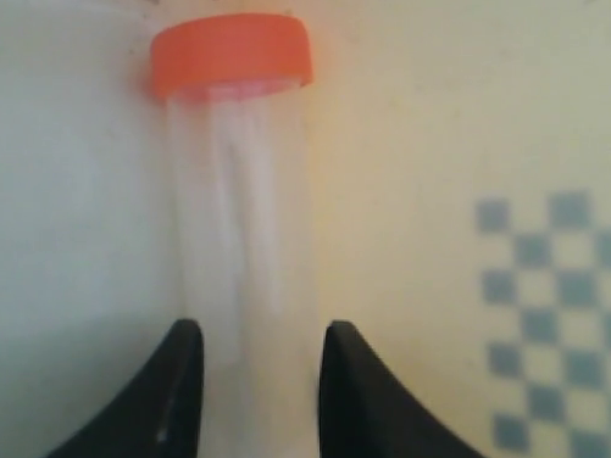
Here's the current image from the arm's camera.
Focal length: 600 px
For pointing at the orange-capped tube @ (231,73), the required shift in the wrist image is up.
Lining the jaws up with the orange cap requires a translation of 1 centimeter left and 6 centimeters up.
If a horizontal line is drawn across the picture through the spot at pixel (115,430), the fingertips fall above it.
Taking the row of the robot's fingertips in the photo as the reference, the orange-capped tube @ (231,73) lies above it.
